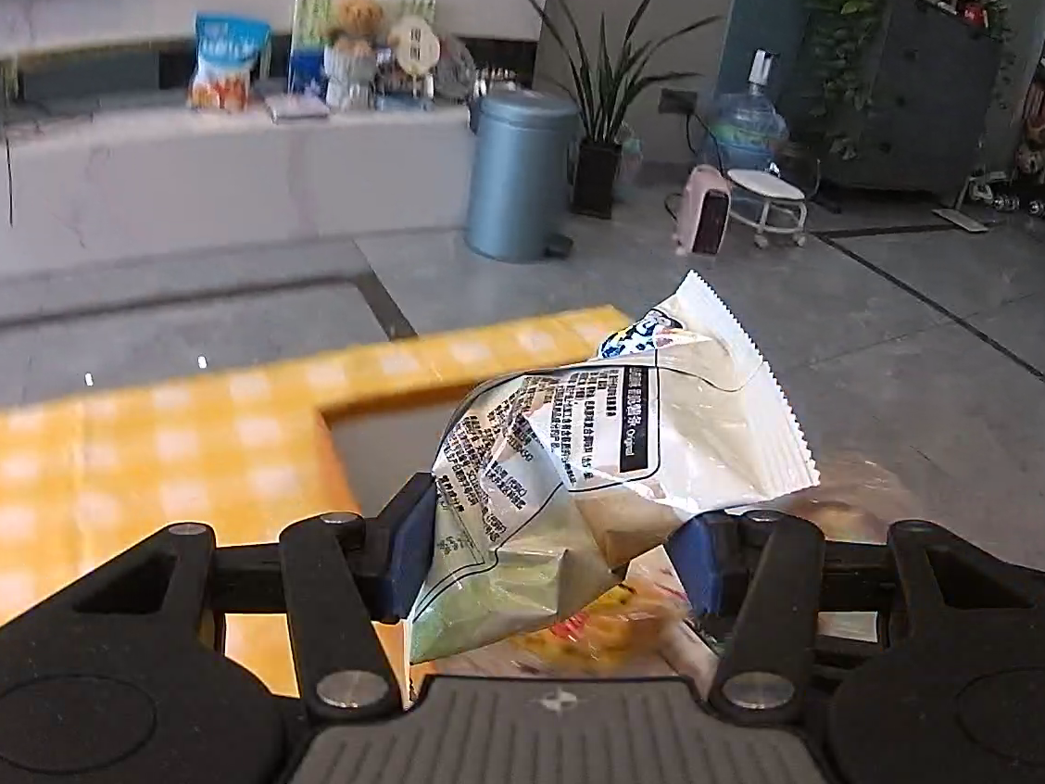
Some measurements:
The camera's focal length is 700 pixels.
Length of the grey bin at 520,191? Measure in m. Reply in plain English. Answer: The physical length of the grey bin at 520,191 comes to roughly 0.405m.
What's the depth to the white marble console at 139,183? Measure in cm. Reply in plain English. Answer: From the viewpoint of this photo, the white marble console at 139,183 is 128.3cm away.
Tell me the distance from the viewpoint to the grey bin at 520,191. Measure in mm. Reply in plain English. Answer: The estimated depth of the grey bin at 520,191 from the camera is 1584mm.
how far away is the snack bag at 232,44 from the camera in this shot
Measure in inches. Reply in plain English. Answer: Seen from the camera, the snack bag at 232,44 lies at a depth of 56.0in.
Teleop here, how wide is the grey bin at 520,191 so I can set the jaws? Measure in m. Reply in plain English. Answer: The real width of the grey bin at 520,191 is roughly 0.218m.
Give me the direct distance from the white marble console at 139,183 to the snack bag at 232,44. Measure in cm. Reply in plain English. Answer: The actual distance between the white marble console at 139,183 and the snack bag at 232,44 is close to 40.5cm.
